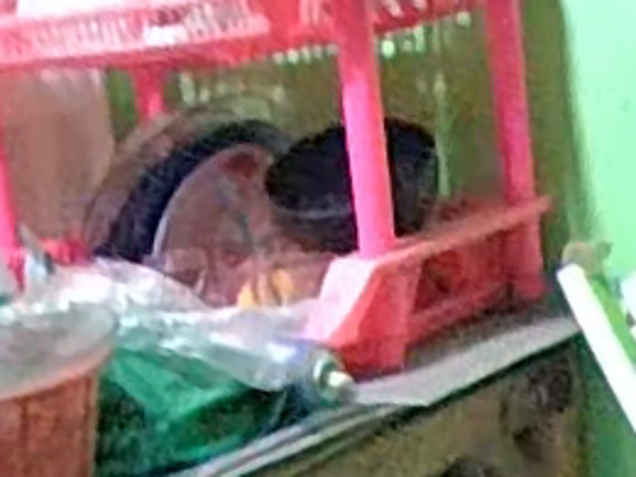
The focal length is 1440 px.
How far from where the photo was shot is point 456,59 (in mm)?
1303

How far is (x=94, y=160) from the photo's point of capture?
1.402 meters

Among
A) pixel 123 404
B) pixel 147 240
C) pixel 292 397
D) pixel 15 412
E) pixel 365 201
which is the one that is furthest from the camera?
pixel 147 240

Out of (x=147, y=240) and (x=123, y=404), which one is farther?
(x=147, y=240)

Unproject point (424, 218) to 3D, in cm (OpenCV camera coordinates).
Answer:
(8.4, -1.5, 112.5)

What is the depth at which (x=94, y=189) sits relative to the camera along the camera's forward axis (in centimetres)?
135.3

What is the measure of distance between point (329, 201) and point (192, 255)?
0.135m

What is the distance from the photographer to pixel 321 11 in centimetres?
104.7

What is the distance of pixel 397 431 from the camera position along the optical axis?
1.065m

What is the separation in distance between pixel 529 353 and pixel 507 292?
0.059 m

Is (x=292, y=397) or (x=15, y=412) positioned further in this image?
(x=292, y=397)

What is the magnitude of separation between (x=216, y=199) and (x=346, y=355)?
0.272 meters

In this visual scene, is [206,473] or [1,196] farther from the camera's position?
[1,196]

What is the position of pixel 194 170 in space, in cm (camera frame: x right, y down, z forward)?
(-10.6, -5.9, 123.8)

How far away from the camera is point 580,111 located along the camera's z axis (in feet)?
4.138

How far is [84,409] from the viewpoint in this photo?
0.829m

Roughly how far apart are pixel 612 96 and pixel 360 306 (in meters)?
0.353

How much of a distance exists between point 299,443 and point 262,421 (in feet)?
0.117

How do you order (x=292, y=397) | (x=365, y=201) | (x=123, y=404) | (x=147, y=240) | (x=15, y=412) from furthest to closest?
(x=147, y=240), (x=365, y=201), (x=292, y=397), (x=123, y=404), (x=15, y=412)

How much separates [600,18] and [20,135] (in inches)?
20.67

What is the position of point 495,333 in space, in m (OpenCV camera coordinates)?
(0.147, 0.079, 1.181)

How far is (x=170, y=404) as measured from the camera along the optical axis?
90.5cm

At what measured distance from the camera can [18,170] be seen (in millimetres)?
1293
